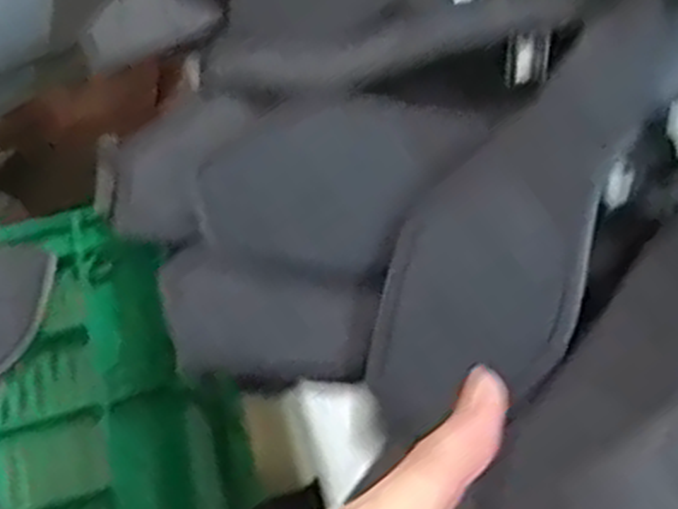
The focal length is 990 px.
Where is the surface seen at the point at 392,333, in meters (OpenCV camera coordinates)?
(0.023, 0.034, 0.424)

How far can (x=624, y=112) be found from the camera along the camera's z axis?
1.270ft

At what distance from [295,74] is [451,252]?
117 mm

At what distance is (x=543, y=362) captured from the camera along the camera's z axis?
399mm

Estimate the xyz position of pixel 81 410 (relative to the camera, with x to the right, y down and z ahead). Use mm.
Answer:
(-176, 107, 690)

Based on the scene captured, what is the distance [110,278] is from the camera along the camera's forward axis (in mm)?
733

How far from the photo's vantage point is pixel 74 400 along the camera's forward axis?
69.1 centimetres

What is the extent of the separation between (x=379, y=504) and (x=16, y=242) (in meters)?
0.529

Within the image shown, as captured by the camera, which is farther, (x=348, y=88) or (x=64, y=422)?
(x=64, y=422)

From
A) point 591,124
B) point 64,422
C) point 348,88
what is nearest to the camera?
point 591,124

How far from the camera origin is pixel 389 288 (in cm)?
42.5

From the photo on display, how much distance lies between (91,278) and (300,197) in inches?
12.81

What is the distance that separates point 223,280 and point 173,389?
262 mm

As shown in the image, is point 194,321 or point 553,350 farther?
point 194,321

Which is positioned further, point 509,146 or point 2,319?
point 2,319

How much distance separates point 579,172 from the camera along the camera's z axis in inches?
15.59

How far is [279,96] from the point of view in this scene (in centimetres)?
46.6

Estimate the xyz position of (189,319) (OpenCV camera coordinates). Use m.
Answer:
(-0.069, 0.030, 0.462)

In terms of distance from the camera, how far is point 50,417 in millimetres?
683

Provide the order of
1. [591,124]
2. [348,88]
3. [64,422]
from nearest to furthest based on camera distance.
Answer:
[591,124] < [348,88] < [64,422]

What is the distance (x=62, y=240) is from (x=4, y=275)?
4.7cm

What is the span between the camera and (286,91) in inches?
18.30
